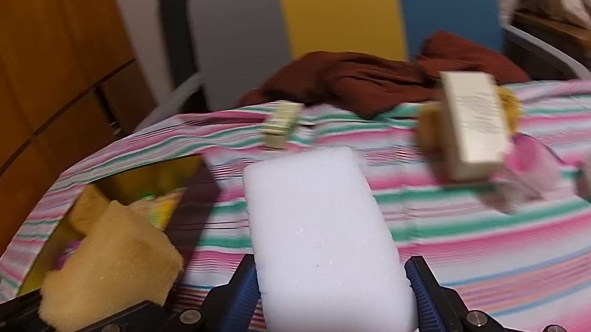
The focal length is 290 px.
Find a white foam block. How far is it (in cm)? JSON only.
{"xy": [325, 249], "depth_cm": 10.9}
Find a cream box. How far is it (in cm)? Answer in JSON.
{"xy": [473, 127], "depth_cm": 23.0}
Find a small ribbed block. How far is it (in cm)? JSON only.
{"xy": [280, 125], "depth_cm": 35.4}
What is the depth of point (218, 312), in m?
0.077
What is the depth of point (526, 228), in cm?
20.6
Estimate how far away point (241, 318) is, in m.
0.086
